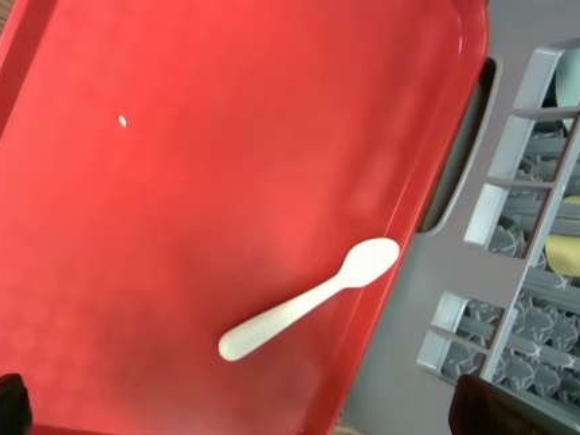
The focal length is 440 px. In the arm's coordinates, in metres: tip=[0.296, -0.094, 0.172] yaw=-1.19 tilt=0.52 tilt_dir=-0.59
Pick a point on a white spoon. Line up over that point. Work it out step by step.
White spoon: pixel (369, 259)
Going straight down, the gripper lands at: (109, 250)
Gap right in the image ≈ 0.189 m
Gap up in the image ≈ -0.018 m
Image right, in the arm's axes = (cos(yaw), sin(yaw)) = (cos(-1.19), sin(-1.19)) = (0.372, -0.928)
Image up, in the arm's axes = (-sin(yaw), cos(yaw)) = (0.928, 0.372)
Move = gap right × image right + gap up × image up = 0.189 × (0.372, -0.928) + (-0.018) × (0.928, 0.372) = (0.054, -0.182) m
Goal = tip + move = (0.296, -0.094) + (0.054, -0.182) = (0.350, -0.276) m
Distance to move = √(0.054² + (-0.182)²) = 0.190 m
Lined up before moving (within 0.02 m)? 0.190 ≥ 0.02, so no
